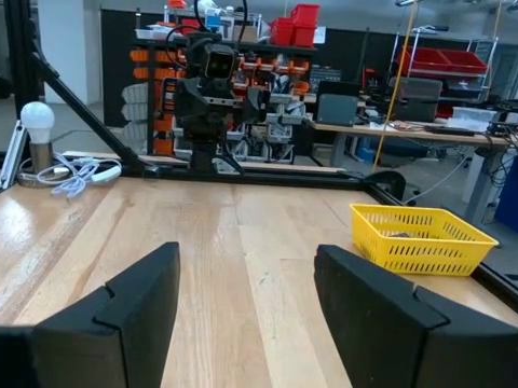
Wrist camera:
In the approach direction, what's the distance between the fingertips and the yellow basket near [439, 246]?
28.0cm ahead.
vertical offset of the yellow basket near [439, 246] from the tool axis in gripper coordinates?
Shift 15.1cm down.
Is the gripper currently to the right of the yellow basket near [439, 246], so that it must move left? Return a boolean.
false
